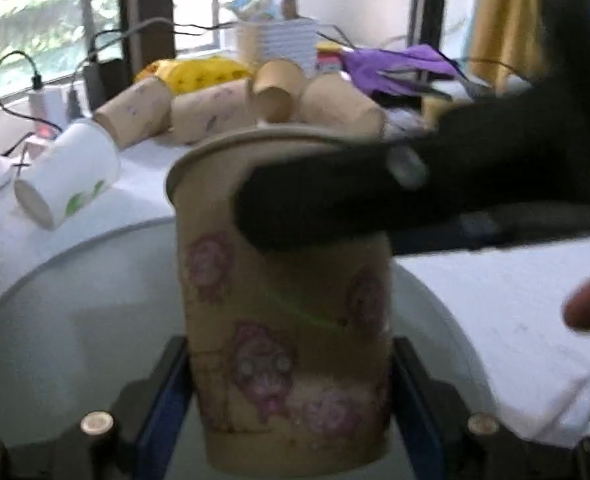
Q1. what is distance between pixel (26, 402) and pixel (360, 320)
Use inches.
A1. Around 7.2 in, point to point.

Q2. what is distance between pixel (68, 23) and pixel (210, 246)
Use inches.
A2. Around 82.8 in, point to point.

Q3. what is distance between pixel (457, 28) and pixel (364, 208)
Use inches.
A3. Around 57.5 in, point to point.

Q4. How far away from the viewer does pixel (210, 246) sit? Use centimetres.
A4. Looks like 9.5 cm.

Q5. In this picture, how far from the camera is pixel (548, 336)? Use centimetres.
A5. The depth is 22.4 cm.

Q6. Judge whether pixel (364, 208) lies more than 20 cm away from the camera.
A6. nope

